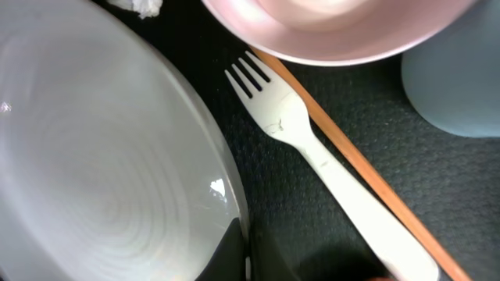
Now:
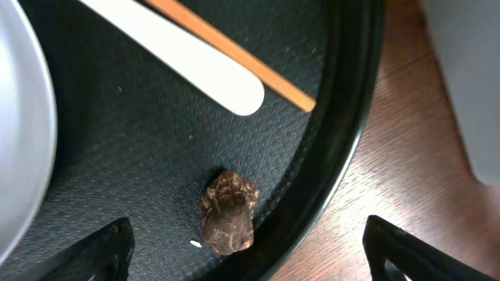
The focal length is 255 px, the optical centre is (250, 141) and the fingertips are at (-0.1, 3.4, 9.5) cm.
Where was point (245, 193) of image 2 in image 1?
out of view
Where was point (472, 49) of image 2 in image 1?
out of view
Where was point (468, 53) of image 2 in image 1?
out of view
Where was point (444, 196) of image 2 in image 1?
out of view
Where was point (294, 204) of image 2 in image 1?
out of view
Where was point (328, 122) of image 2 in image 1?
out of view
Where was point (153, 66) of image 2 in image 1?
[338, 218]
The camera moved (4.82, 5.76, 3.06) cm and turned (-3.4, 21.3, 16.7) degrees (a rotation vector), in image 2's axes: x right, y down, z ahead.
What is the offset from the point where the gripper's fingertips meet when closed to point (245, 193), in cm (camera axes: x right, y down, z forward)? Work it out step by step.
In image 1: out of view, so can't triangulate
Depth ≈ 14.4 cm
Right of the camera = (x - centre x) * depth / focal length = (245 - 250) * 14.4 / 255 = -0.3 cm
Down from the camera = (y - centre y) * depth / focal length = (193 - 141) * 14.4 / 255 = 2.9 cm
Offset = (right, down, depth) - fingertips = (-0.3, 2.9, 14.4) - (-0.1, 3.4, 9.5) = (-0.2, -0.5, 4.9) cm
Between the fingers? no
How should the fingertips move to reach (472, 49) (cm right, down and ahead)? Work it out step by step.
In image 1: out of view, so can't triangulate
Depth ≈ 15.4 cm
Right of the camera ≈ 13.6 cm
Down from the camera ≈ -5.6 cm
Offset = (right, down, depth) - fingertips = (13.6, -5.6, 15.4) - (-0.1, 3.4, 9.5) = (13.7, -9.0, 5.9) cm
Between the fingers? no
